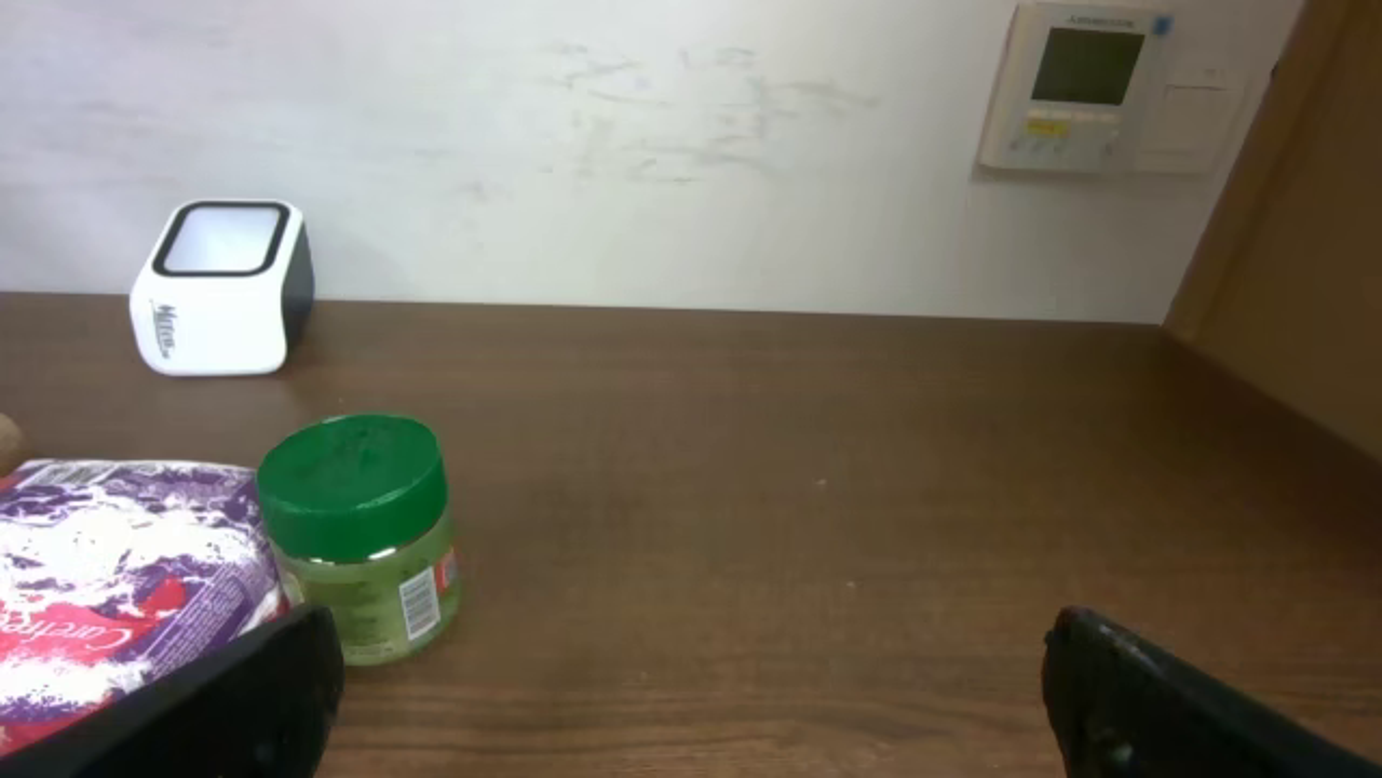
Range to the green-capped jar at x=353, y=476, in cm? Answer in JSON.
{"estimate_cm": 26.1}
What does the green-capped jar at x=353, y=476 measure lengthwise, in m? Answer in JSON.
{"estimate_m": 0.100}
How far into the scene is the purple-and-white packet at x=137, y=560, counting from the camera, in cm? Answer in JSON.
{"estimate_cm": 24.4}
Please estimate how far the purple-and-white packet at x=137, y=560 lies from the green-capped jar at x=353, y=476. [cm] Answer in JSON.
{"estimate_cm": 7.6}
